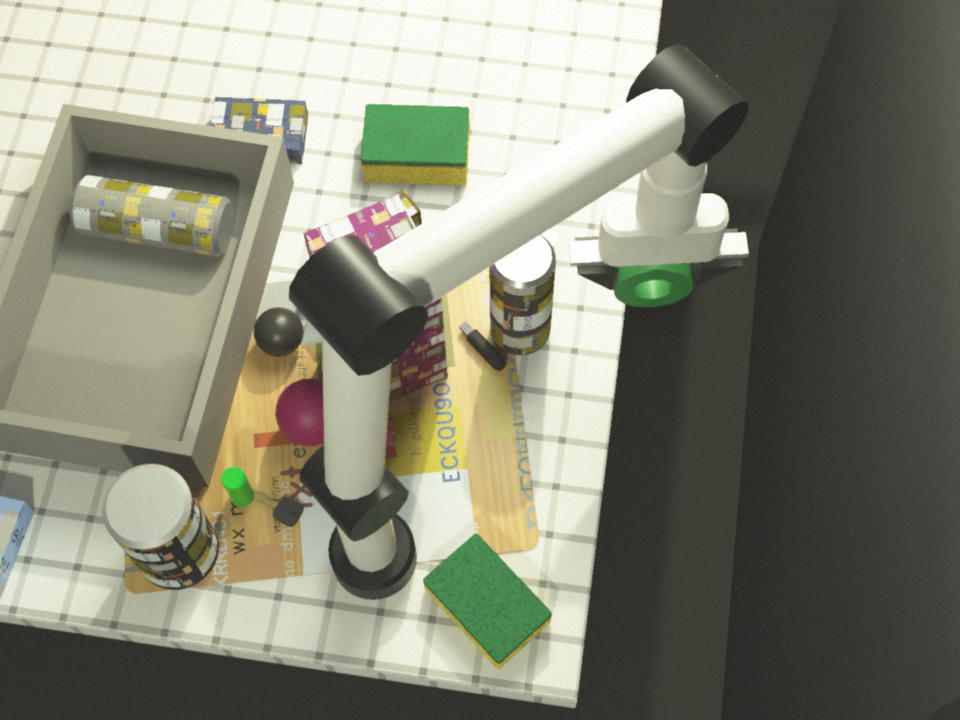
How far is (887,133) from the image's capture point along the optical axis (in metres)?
1.314

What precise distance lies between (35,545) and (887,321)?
738 millimetres

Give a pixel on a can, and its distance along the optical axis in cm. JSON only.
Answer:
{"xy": [523, 297], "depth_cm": 111.5}

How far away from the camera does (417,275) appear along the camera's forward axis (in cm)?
76.8

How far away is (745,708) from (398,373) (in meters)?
0.805

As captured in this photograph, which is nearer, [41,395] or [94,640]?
[41,395]

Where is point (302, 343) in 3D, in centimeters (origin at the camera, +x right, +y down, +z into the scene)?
(-15.4, -1.4, 122.7)

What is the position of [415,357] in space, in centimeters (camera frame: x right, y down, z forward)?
(-5.2, -0.2, 114.7)

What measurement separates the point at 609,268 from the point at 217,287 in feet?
1.244

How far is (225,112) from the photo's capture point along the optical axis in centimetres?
129.7

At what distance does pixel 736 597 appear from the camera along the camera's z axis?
6.396 feet

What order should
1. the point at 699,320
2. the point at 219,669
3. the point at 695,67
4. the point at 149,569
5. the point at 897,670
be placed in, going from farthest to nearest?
1. the point at 699,320
2. the point at 219,669
3. the point at 149,569
4. the point at 897,670
5. the point at 695,67

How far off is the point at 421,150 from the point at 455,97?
9.7 centimetres

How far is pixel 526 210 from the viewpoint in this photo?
2.638ft

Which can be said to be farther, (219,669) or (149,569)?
(219,669)

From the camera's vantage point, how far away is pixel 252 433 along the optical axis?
1193mm

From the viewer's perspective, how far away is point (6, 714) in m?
1.958

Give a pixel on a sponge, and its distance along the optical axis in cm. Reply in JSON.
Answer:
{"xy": [487, 600], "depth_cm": 110.4}

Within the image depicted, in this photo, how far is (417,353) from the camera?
3.748 ft
